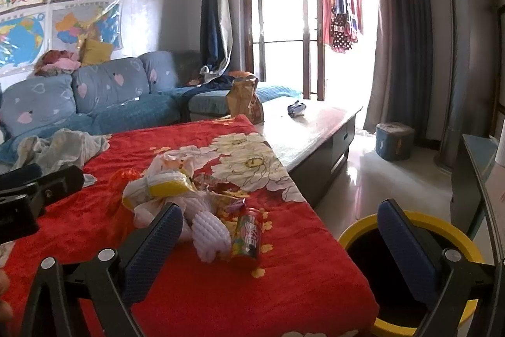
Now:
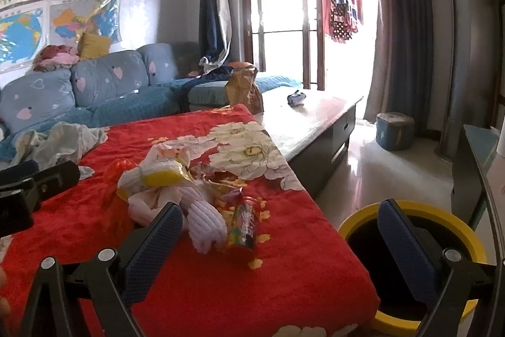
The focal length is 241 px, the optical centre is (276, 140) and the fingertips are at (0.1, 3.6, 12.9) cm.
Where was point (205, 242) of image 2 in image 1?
[209, 252]
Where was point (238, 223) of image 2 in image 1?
[241, 234]
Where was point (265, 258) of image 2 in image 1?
[268, 267]
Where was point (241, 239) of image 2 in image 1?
[245, 249]
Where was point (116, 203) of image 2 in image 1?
[121, 212]
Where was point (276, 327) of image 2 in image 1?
[279, 333]
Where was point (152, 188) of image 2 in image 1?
[157, 198]
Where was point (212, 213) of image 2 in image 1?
[216, 223]
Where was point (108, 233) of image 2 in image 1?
[112, 240]
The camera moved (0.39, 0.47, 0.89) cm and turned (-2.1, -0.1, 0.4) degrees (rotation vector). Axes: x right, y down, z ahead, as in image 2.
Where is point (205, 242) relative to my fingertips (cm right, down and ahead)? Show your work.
In image 1: (209, 252)
Lens distortion: too large to triangulate
Depth by eye ≈ 24.0 cm
Right of the camera ≈ -7.9 cm
Down from the camera ≈ 11.3 cm
From the fingertips = (right, down, depth) − fingertips = (-7.9, 11.3, 24.0) − (0.1, 3.6, 12.9) = (-8.0, 7.7, 11.1) cm
Between the fingers? no
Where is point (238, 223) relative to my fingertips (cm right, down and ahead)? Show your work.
In image 1: (241, 234)
Lens distortion: small
With the camera's turn undone = (241, 234) rotated by (2.1, 0.1, -0.4) degrees = (243, 224)
Parallax in x = 243 − 238 = 5 px, too small to triangulate
Depth by eye ≈ 26.5 cm
Right of the camera ≈ -4.5 cm
Down from the camera ≈ 9.7 cm
From the fingertips = (right, down, depth) − fingertips = (-4.5, 9.7, 26.5) − (0.1, 3.6, 12.9) = (-4.6, 6.1, 13.6) cm
Between the fingers? no
